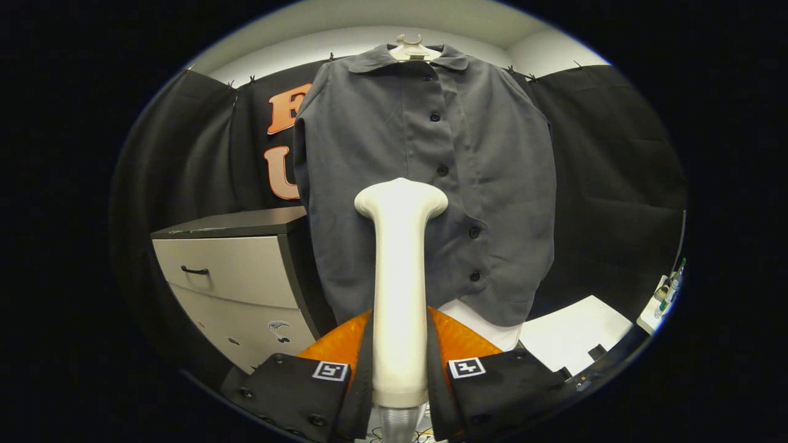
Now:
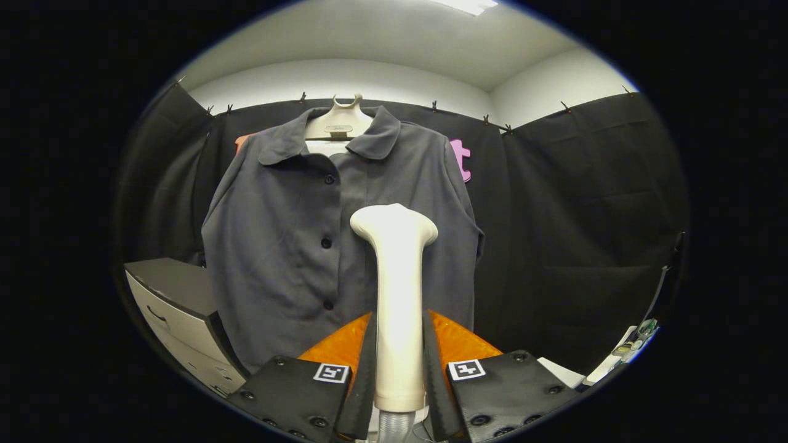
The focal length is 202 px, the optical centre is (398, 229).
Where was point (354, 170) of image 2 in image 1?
[443, 75]
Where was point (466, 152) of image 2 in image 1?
hidden
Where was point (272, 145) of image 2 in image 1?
[359, 63]
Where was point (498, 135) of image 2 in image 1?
[525, 82]
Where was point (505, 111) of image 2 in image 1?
[524, 65]
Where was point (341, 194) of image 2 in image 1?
[440, 88]
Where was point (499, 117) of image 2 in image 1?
[521, 69]
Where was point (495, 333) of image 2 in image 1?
hidden
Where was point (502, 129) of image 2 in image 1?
[527, 77]
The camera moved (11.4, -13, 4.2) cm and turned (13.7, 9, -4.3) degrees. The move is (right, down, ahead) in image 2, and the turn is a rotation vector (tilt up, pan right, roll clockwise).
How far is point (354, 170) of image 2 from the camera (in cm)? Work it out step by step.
In image 1: (443, 75)
Lens distortion: too large to triangulate
Depth ~ 26.5 cm
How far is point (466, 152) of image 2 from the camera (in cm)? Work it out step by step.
In image 1: hidden, so can't triangulate
Depth ~ 98.5 cm
